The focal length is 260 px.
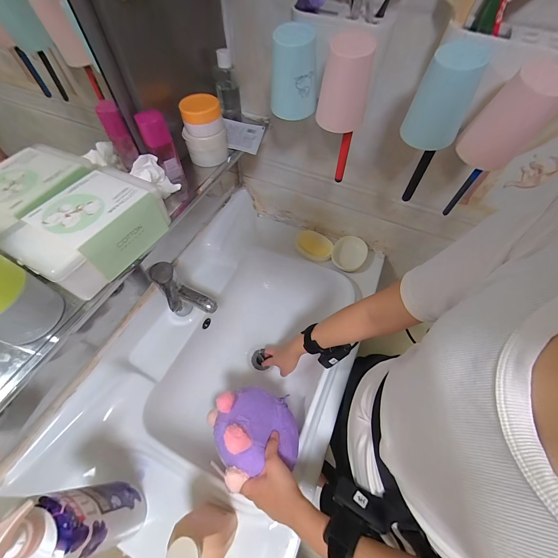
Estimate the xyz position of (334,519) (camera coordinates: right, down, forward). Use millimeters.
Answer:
(69, 300, 321)

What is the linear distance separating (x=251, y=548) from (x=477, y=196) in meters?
0.778

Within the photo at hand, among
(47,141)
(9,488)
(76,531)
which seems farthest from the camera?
(47,141)

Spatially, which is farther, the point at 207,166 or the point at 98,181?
the point at 207,166

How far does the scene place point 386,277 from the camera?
79.1 centimetres

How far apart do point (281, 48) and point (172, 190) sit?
0.890 ft

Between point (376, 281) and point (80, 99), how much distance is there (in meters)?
1.126

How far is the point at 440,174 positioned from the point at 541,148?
146 millimetres

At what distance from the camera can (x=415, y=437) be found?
0.269 meters

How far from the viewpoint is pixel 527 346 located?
0.178 metres

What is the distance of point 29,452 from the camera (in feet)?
1.390

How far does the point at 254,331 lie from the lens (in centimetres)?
75.3

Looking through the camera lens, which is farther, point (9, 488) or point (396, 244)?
point (396, 244)

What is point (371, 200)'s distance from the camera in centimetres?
65.7

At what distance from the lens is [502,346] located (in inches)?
7.44

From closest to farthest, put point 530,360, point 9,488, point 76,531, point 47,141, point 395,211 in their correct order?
point 530,360
point 76,531
point 9,488
point 395,211
point 47,141

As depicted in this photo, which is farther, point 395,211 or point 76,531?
point 395,211

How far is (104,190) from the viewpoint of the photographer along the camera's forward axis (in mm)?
349

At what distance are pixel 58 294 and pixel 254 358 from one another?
473mm

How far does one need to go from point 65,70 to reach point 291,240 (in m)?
0.846

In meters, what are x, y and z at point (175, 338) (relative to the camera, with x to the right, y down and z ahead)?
(-0.250, 0.143, 0.619)

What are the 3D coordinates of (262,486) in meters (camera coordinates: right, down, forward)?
(-0.025, 0.308, 0.383)

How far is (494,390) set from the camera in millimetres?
185
